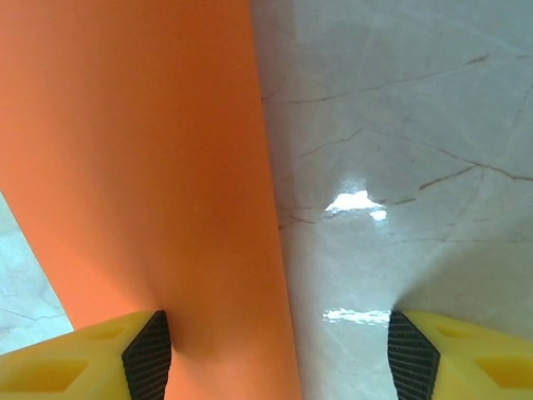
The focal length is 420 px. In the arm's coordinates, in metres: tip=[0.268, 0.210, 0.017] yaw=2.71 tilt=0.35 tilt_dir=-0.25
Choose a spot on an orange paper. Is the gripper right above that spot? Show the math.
Orange paper: pixel (121, 130)
Spot straight below the gripper: (290, 307)
Gap right in the picture ≈ -0.035 m
Gap up in the picture ≈ 0.042 m
Picture right, in the arm's axes = (cos(yaw), sin(yaw)) = (cos(2.71), sin(2.71)) = (-0.908, 0.418)
Picture up, in the arm's axes = (-sin(yaw), cos(yaw)) = (-0.418, -0.908)
Move = gap right × picture right + gap up × picture up = -0.035 × (-0.908, 0.418) + 0.042 × (-0.418, -0.908) = (0.014, -0.053) m
Goal = tip + move = (0.268, 0.210) + (0.014, -0.053) = (0.282, 0.157) m
Distance to move = √(0.014² + (-0.053)²) = 0.055 m
Lined up (within 0.02 m)? 0.055 ≥ 0.02, so no
